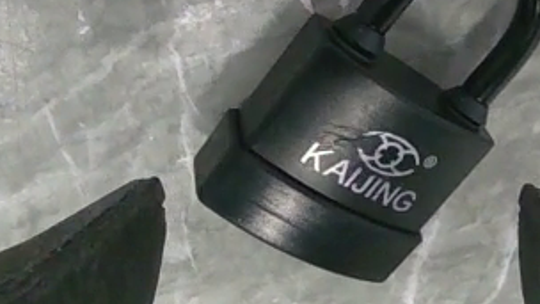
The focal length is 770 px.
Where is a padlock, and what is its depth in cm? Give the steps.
Position in the image: (333, 162)
Edge pixels: (305, 24), (480, 158)
Size in the image = √((480 − 305)² + (158 − 24)²) = 220 px
True size ≈ 5.1 cm
Depth = focal length × true size ÷ size in the image = 770 × 5.1 ÷ 220 = 17.8 cm
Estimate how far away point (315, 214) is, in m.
0.171
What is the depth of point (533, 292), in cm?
13.3
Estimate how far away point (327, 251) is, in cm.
17.7
